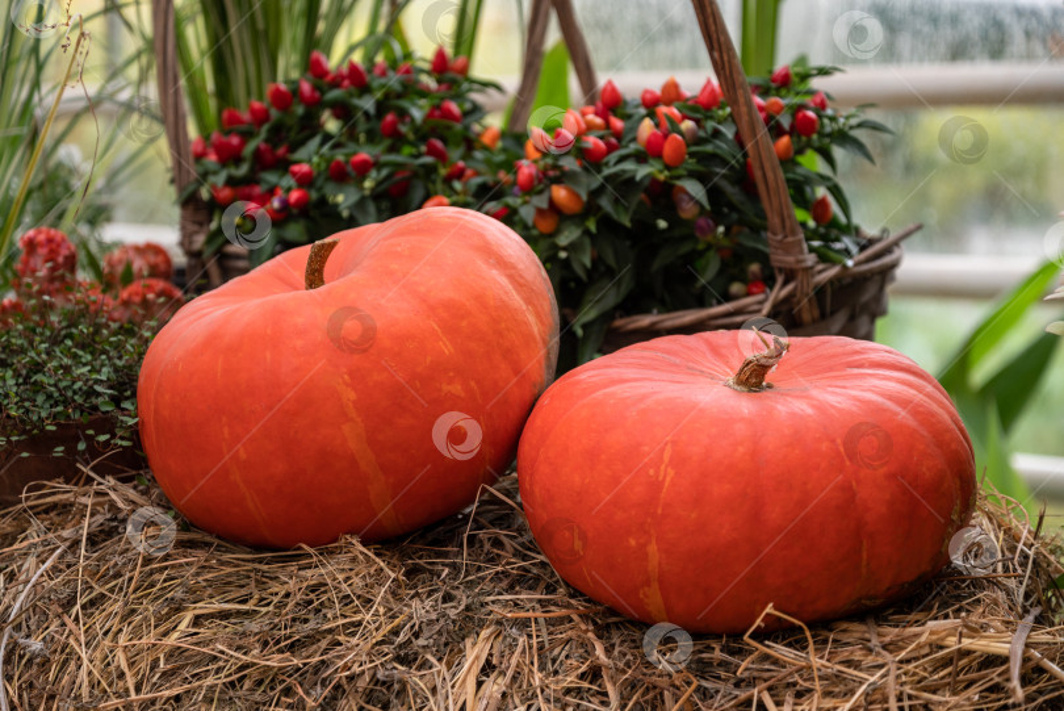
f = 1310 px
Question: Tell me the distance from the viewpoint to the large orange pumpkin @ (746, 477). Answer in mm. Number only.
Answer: 831

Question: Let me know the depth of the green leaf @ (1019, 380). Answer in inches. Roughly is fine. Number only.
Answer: 53

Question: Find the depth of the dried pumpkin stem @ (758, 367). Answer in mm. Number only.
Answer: 877

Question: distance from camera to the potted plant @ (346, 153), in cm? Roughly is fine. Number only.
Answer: 124

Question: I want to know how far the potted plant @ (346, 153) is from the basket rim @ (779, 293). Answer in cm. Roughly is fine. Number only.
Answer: 44

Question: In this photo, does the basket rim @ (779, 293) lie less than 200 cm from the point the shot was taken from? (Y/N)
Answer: Y.

